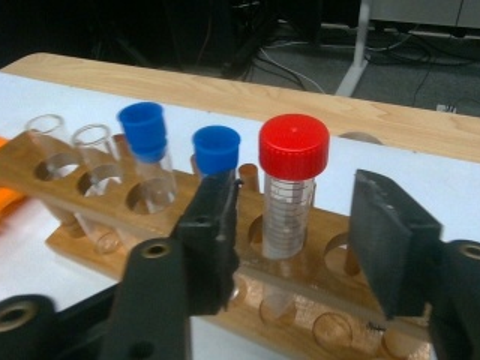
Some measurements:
(1) To end up at the red cap seen at (294,134), should the blue cap seen at (216,138) be nudged left or right?
Solution: right
(2) Estimate the width of the red cap seen at (294,134): is it above 4 centimeters? (Y/N)
Solution: N
